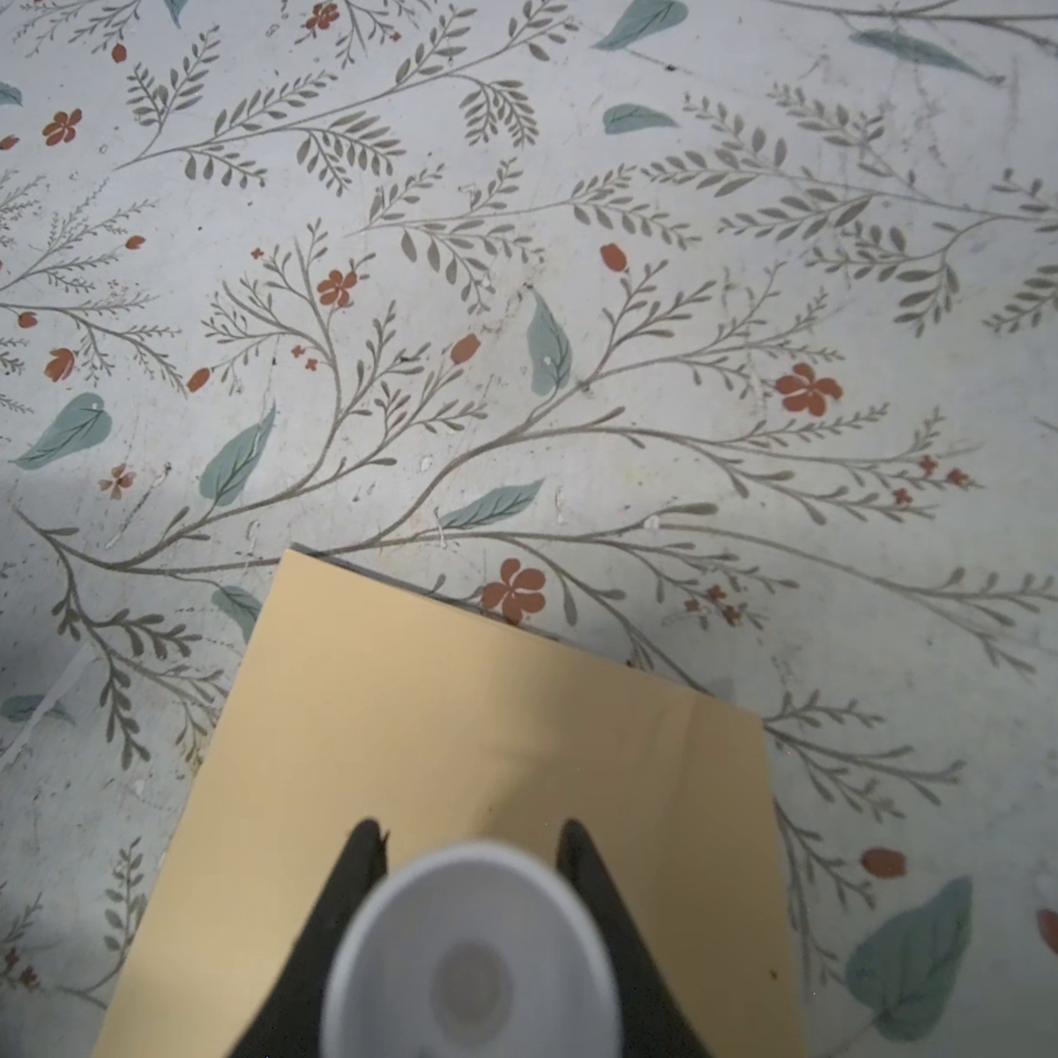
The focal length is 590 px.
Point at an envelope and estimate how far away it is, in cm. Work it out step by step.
Pixel: (412, 714)
Edge pixels: (187, 804), (771, 804)
Size in the image = 771 - 187 = 584 px
Actual size ≈ 13.9 cm
Depth = focal length × actual size / size in the image = 590 × 13.9 / 584 = 14.0 cm
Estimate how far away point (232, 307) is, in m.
0.192
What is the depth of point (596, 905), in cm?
7.2
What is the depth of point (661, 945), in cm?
12.3
